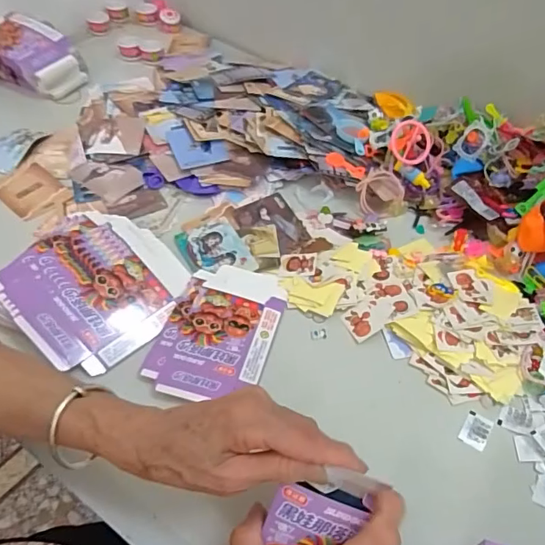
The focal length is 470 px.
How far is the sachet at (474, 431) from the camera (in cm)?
41.7
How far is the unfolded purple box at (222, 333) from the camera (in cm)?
44.9
